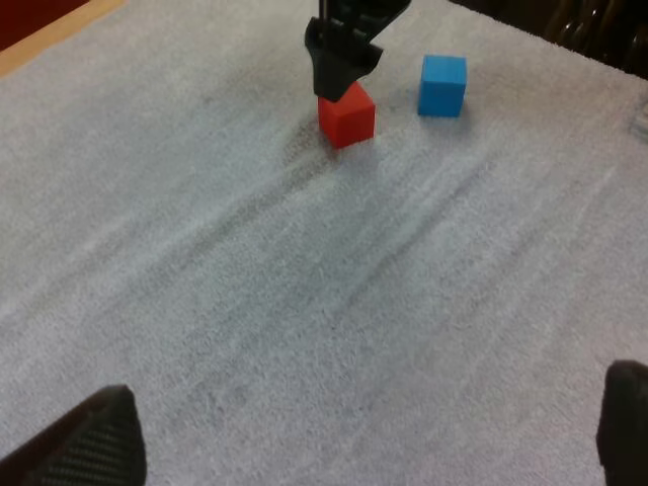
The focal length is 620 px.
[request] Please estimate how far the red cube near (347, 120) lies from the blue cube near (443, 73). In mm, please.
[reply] It comes to 99 mm.
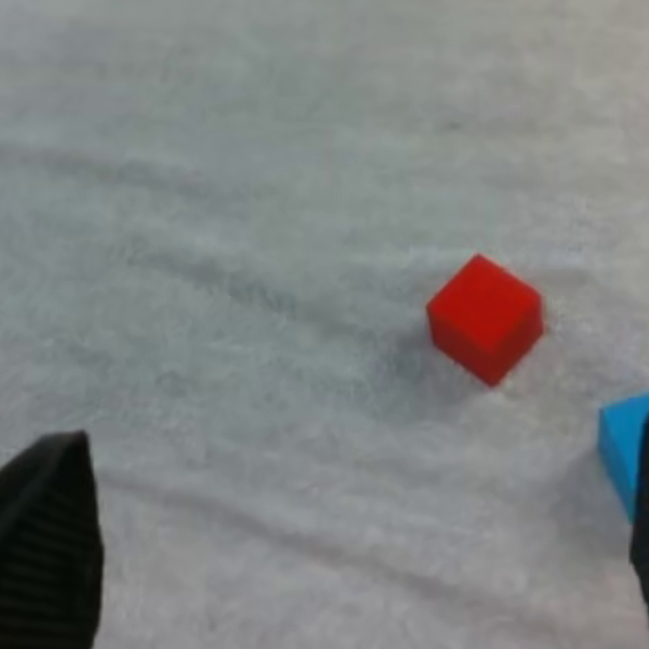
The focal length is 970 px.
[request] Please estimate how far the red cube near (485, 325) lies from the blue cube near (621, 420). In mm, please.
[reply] It comes to 72 mm.
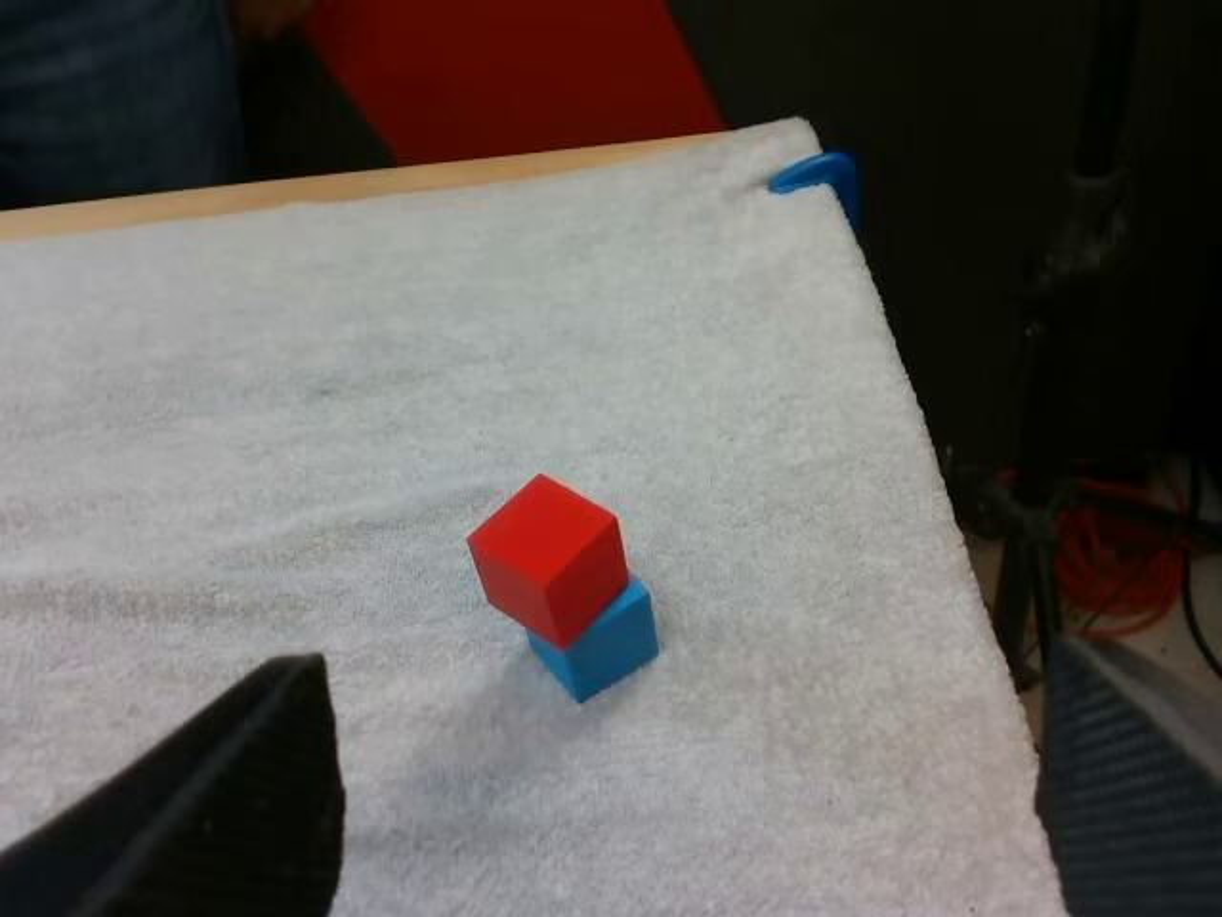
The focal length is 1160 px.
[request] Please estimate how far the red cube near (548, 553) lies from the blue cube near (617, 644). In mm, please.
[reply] It comes to 53 mm.
